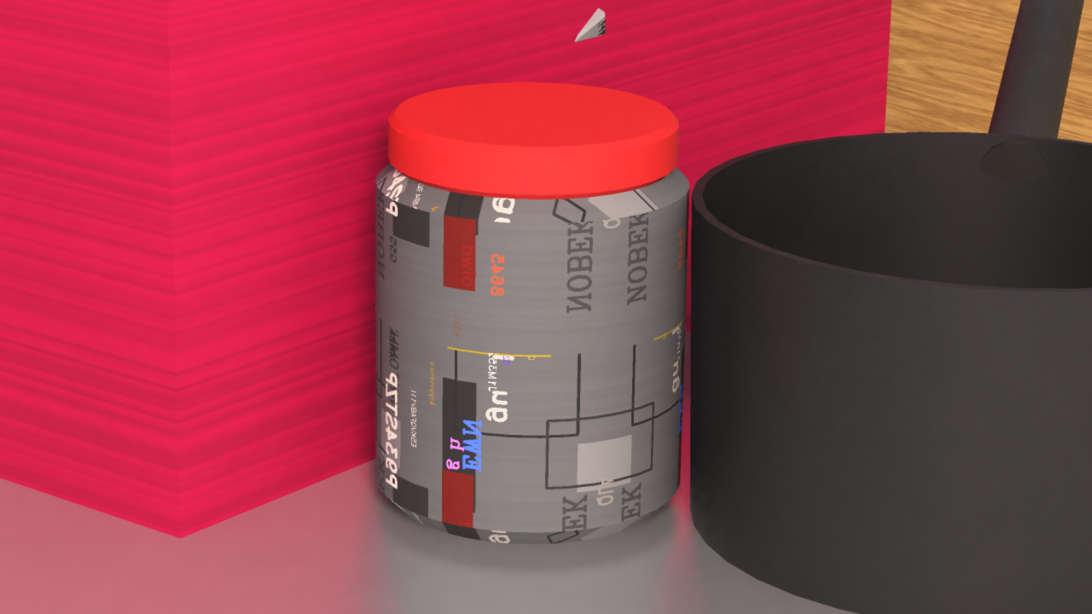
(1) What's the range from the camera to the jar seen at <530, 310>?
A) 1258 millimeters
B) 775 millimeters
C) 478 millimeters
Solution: B
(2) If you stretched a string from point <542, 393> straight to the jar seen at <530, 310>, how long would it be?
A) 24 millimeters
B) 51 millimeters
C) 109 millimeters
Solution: A
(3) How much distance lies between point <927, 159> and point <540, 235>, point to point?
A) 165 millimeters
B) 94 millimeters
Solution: A
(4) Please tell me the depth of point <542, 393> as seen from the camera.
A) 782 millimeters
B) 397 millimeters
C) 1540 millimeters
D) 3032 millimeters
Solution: A
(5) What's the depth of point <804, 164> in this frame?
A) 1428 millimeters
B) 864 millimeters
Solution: B
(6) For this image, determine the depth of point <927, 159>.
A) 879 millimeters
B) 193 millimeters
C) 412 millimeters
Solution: A
